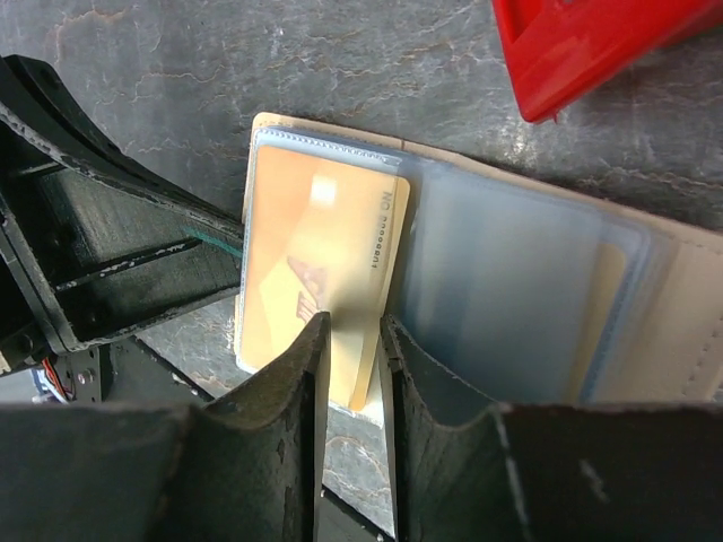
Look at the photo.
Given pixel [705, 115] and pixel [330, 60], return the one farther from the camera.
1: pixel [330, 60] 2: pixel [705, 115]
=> 1: pixel [330, 60]
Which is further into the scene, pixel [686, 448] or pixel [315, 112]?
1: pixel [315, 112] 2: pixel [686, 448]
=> 1: pixel [315, 112]
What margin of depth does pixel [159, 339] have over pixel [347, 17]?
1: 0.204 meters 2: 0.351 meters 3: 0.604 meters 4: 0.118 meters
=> 4: 0.118 meters
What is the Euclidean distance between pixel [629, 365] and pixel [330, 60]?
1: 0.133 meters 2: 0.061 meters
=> 1: 0.133 meters
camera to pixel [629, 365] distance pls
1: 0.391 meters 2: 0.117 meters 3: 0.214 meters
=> 2: 0.117 meters
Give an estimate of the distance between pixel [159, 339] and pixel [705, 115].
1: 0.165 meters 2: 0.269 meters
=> 2: 0.269 meters
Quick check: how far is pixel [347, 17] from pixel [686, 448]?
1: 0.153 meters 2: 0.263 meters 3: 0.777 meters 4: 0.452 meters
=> 1: 0.153 meters
